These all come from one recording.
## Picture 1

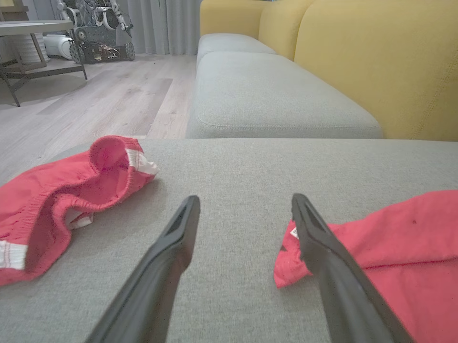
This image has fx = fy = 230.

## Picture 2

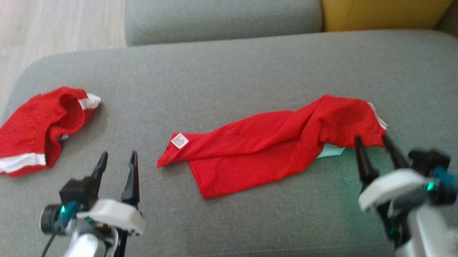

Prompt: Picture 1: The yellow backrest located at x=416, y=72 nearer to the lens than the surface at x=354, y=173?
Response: Nope

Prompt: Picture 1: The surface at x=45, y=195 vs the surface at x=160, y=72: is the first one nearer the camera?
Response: Yep

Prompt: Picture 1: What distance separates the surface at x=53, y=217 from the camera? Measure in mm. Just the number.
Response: 223

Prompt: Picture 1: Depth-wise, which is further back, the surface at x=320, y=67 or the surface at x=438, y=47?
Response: surface at x=320, y=67

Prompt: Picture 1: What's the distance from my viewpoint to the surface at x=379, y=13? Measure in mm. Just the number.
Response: 734

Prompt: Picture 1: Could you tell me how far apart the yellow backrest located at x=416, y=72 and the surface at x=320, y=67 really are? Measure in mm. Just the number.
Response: 606

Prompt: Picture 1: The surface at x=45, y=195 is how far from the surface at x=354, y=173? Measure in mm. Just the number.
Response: 378

